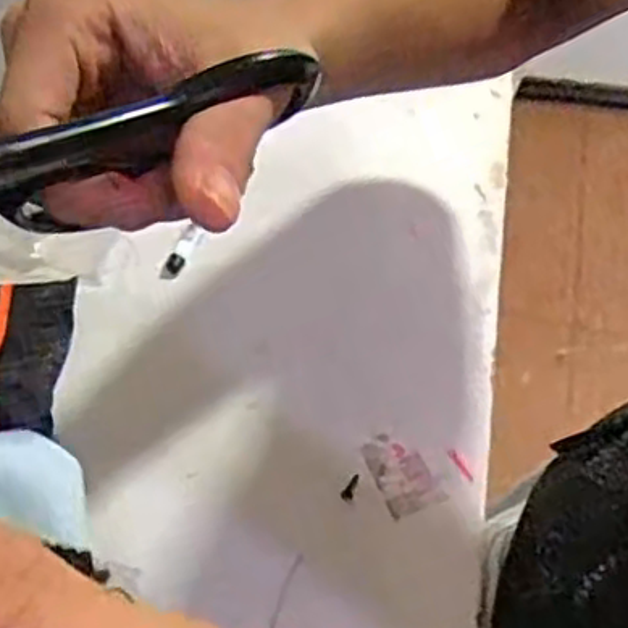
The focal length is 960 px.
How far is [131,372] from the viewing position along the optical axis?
0.51 m

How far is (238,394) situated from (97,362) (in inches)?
3.07

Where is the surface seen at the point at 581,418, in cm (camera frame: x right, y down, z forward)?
(43.2, 16.6, 162.0)

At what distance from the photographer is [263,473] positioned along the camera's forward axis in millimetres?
468

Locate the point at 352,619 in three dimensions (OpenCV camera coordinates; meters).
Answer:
(0.015, 0.127, 0.422)

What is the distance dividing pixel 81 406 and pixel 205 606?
127mm

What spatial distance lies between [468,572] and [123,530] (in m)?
0.15

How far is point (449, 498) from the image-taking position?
45.6 centimetres

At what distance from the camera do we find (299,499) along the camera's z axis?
459 millimetres

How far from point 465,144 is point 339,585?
29.3cm

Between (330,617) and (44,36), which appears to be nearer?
(44,36)

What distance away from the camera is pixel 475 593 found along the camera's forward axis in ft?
1.40

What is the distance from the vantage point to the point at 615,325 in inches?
66.61

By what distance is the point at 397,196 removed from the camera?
582 millimetres

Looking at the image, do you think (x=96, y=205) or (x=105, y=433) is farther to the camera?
(x=105, y=433)

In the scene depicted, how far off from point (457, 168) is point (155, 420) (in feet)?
0.81

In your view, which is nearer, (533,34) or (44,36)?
(44,36)

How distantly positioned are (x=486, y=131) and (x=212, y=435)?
0.27 meters

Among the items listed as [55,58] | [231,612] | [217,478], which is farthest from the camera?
[217,478]

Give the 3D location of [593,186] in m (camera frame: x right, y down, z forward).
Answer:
(0.504, -0.234, 1.762)

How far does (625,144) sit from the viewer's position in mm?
1771

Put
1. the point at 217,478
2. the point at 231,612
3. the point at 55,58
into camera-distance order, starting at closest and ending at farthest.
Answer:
the point at 55,58, the point at 231,612, the point at 217,478

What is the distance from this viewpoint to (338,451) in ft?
1.56
